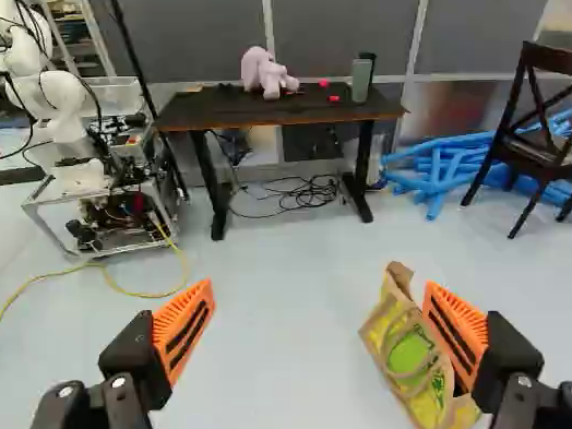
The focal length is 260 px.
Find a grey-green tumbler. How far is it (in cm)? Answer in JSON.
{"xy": [362, 76], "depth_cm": 119.6}
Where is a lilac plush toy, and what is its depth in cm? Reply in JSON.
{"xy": [267, 73], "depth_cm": 126.8}
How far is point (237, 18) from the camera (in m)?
1.300
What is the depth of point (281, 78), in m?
1.292
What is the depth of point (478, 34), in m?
1.511
